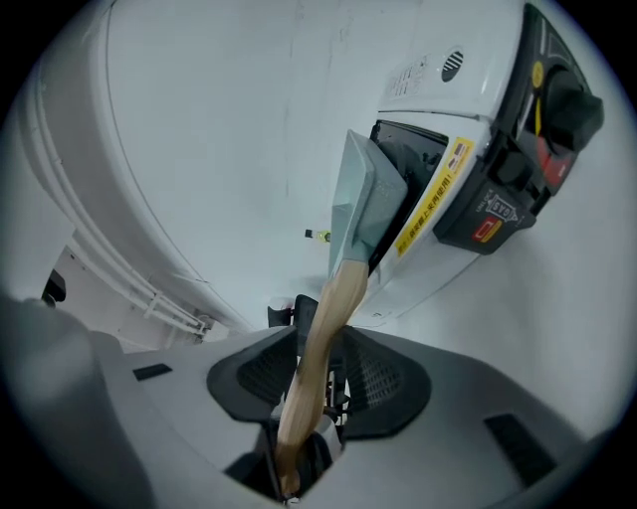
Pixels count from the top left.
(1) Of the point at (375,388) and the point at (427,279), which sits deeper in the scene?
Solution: The point at (427,279)
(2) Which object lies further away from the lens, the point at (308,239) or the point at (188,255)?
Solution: The point at (188,255)
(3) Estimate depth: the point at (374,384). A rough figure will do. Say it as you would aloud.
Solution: Seven centimetres
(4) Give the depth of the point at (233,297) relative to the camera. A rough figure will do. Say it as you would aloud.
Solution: One hundred seventy-seven centimetres
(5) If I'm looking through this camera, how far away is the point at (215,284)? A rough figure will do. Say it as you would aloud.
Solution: One hundred fifty-five centimetres
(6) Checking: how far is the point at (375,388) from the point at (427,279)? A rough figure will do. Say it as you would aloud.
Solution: Nine centimetres
